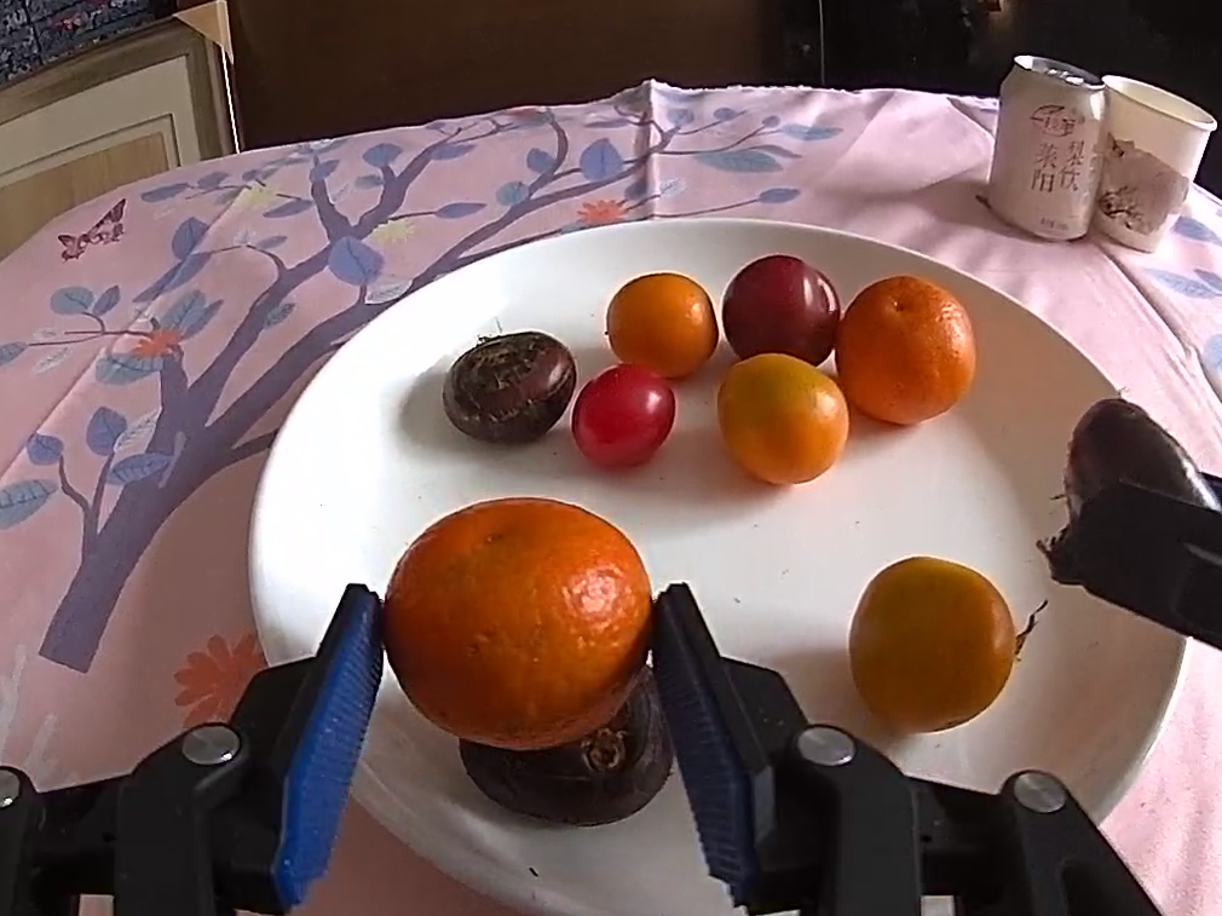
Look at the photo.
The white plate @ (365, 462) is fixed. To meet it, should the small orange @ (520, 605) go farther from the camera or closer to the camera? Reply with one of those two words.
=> Farther.
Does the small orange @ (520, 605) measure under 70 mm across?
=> Yes.
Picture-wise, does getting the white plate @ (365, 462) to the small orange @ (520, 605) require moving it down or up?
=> Down.
